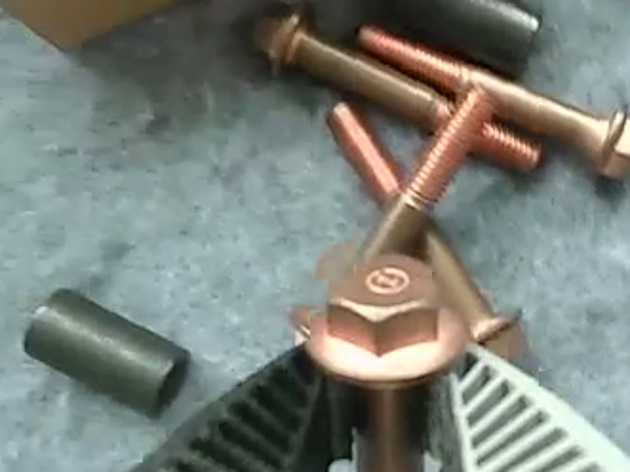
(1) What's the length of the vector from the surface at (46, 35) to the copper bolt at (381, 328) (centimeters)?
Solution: 13.6 cm.
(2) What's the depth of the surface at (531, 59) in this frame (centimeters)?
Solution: 21.1 cm.
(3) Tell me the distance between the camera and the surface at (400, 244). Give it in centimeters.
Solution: 19.5 cm.
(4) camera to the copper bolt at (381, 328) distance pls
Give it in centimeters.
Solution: 11.2 cm.
